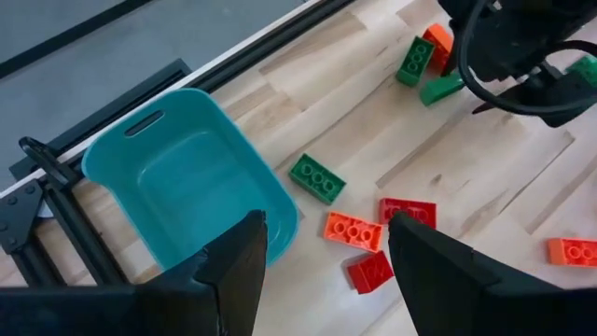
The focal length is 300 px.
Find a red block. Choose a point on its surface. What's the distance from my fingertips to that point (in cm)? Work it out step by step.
Where the fingertips would meet: at (329, 224), depth ~ 11.0 cm
Red block: at (369, 273), depth ~ 33.6 cm
Ahead = object depth - fingertip depth = 33.6 - 11.0 = 22.6 cm
Right of the fingertips ~ 6.7 cm
Down from the fingertips ~ 9.5 cm
Straight-line distance = sqrt(ahead**2 + right**2 + down**2) = sqrt(22.6**2 + 6.7**2 + 9.5**2) = 25.4 cm
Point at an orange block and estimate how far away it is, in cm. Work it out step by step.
Position in the image: (349, 230)
Edge pixels: (325, 223), (381, 239)
Apparent size = sqrt((381 - 325)**2 + (239 - 223)**2) = 58 px
Real size ~ 6.6 cm
Distance = focal length * real size / apparent size = 300 * 6.6 / 58 = 34.1 cm
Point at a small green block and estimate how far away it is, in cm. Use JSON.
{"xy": [440, 88], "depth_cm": 39.1}
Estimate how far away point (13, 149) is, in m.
1.222
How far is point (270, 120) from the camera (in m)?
0.400
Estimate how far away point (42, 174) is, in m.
0.349
